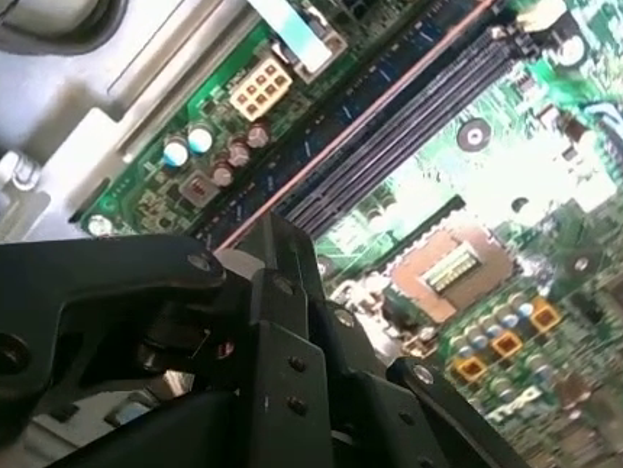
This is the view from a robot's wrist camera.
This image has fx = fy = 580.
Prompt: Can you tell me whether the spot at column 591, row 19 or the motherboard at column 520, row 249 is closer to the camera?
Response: The spot at column 591, row 19

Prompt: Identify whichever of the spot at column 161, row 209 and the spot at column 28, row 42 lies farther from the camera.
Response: The spot at column 161, row 209

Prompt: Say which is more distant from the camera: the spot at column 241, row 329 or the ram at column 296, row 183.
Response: The ram at column 296, row 183

